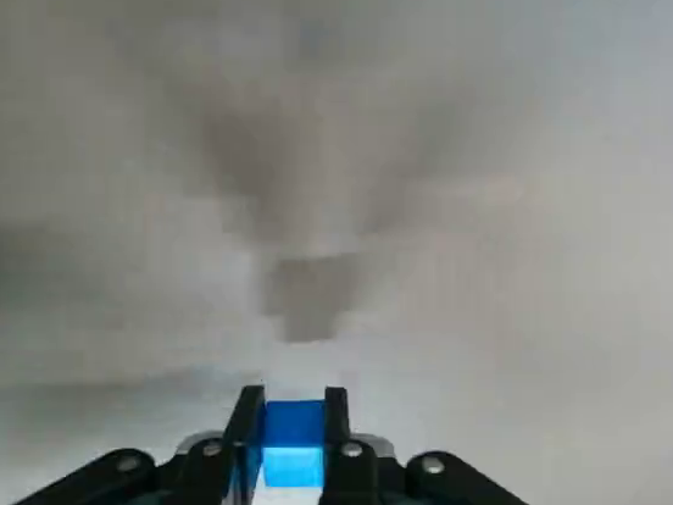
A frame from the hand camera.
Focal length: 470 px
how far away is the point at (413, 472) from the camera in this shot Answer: 10.4 centimetres
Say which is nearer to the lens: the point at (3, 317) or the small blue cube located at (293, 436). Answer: The small blue cube located at (293, 436)
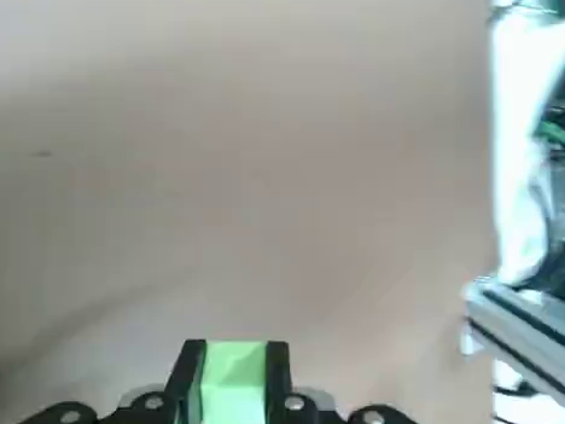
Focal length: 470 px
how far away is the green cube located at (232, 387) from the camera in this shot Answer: 12.9 centimetres
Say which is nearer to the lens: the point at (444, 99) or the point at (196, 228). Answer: The point at (196, 228)
